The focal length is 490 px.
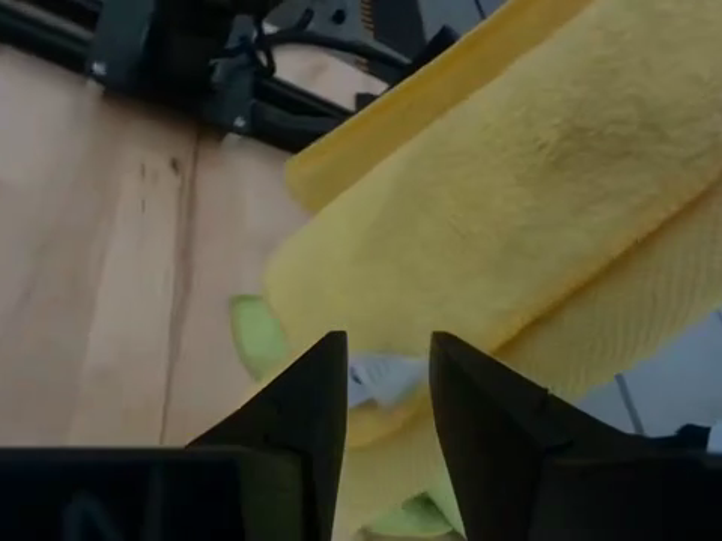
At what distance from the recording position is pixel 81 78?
1.185 feet

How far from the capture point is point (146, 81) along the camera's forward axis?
362 millimetres

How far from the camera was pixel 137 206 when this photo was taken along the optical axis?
33.5 cm

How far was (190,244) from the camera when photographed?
346 millimetres

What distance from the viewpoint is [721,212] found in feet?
0.390

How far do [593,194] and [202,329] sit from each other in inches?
10.19

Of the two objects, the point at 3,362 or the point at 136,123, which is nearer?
the point at 3,362

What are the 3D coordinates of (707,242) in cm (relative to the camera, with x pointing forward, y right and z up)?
(12.1, 8.5, 0.7)

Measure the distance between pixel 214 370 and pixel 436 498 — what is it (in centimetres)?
17.0

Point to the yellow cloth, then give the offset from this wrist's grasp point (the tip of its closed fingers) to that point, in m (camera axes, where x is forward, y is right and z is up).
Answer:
(575, 197), offset (0.020, 0.048, 0.039)

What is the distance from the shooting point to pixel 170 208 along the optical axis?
0.350m

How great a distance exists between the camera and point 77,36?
35.9cm

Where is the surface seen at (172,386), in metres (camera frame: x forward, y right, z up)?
(0.289, -0.113, -0.070)

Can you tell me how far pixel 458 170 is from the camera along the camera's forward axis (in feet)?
0.472

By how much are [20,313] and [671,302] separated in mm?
299

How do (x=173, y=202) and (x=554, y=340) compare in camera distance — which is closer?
(x=554, y=340)

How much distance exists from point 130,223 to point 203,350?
0.102 meters

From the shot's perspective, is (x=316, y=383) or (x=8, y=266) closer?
(x=316, y=383)
